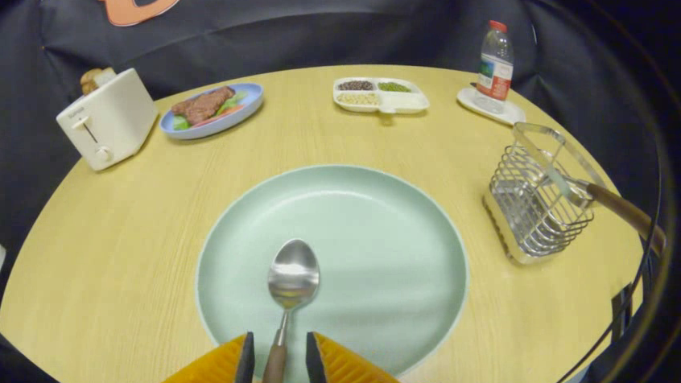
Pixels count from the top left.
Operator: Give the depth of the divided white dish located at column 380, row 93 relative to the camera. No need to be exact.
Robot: 0.41 m
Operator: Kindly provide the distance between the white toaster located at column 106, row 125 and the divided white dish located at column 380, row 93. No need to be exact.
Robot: 0.45 m
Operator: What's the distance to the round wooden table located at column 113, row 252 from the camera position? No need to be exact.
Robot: 0.19 m
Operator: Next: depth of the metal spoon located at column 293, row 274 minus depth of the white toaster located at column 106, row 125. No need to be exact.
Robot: -0.09 m
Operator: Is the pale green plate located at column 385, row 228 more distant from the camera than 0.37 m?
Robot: Nope
